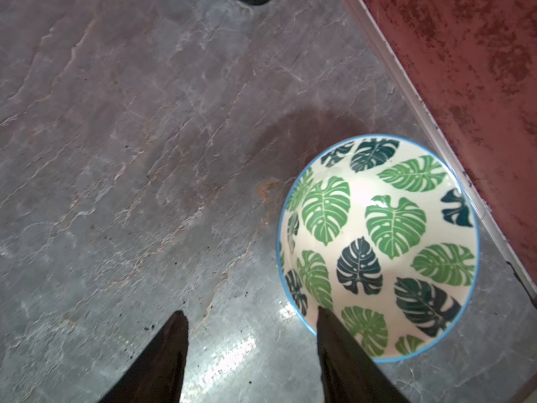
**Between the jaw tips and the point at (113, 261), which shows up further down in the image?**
the jaw tips

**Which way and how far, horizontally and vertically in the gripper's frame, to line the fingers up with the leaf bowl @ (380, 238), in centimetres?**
right 10.2 cm, down 2.3 cm

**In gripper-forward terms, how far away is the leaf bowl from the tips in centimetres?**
8.5 cm

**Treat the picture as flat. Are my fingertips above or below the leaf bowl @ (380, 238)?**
below

